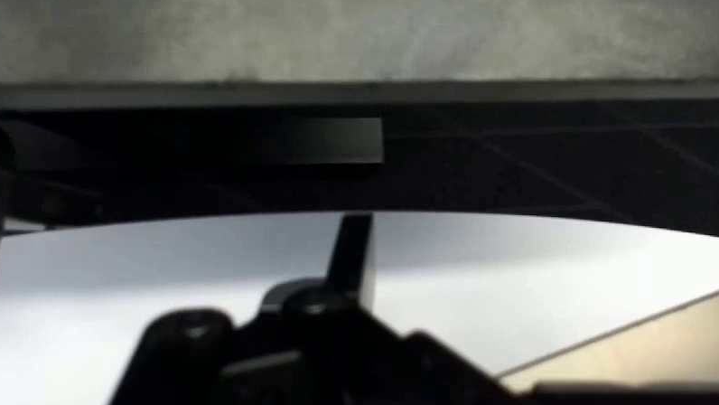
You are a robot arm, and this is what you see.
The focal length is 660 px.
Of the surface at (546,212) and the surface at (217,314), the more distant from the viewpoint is the surface at (546,212).
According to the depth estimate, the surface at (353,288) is 4.9 inches from the camera.
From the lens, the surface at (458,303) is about 10.4 inches away.
